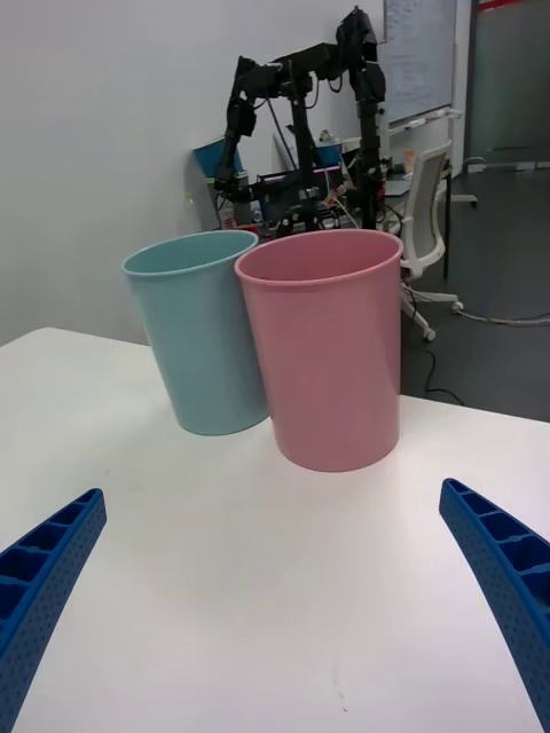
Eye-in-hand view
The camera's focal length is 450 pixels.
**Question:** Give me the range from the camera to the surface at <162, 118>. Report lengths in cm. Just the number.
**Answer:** 181.6

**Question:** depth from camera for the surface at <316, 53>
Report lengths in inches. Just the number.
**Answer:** 32.3

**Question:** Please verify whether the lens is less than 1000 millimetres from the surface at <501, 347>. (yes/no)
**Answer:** No

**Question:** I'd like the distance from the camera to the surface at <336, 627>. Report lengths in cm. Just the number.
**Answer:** 34.4

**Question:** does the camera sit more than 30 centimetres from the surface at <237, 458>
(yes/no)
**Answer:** Yes

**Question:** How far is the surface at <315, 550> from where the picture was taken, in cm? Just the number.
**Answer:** 40.7

